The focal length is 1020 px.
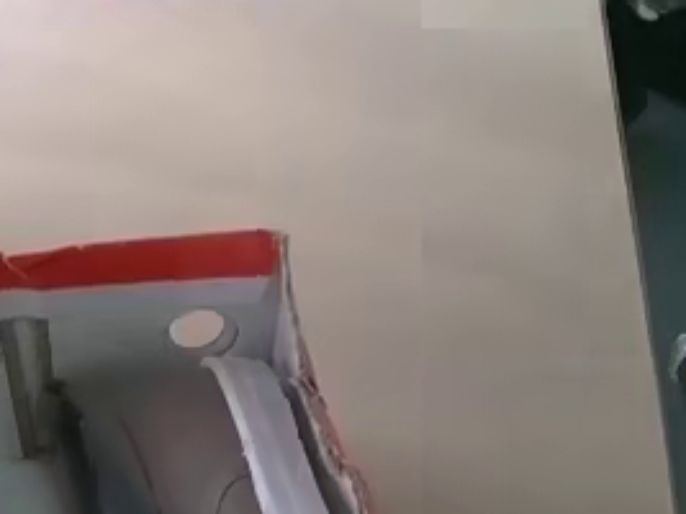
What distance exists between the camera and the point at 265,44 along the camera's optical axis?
1.530 feet

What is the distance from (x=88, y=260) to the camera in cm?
25.2

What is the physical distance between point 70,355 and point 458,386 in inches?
4.95

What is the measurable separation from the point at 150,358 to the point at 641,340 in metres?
0.17

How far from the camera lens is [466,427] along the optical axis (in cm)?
31.6

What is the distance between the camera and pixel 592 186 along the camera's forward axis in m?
0.41

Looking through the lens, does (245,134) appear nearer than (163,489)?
No

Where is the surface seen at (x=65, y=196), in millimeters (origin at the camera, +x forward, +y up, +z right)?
(375, 22, -104)

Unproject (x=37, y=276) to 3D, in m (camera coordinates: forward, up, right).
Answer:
(0.248, -0.005, -0.076)

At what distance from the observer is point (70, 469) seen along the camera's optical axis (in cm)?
27.6

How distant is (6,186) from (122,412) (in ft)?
0.46

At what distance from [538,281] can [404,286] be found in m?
0.05

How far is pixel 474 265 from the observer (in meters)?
0.37

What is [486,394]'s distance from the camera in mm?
327

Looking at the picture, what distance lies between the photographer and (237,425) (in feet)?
0.75

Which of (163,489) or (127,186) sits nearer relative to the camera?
(163,489)

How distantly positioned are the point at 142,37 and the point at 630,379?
260mm

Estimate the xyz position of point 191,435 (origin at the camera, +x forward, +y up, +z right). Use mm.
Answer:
(249, -44, -38)

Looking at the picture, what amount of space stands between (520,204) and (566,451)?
118 mm

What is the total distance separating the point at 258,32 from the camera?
47.3cm

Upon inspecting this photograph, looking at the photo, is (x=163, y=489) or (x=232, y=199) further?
(x=232, y=199)
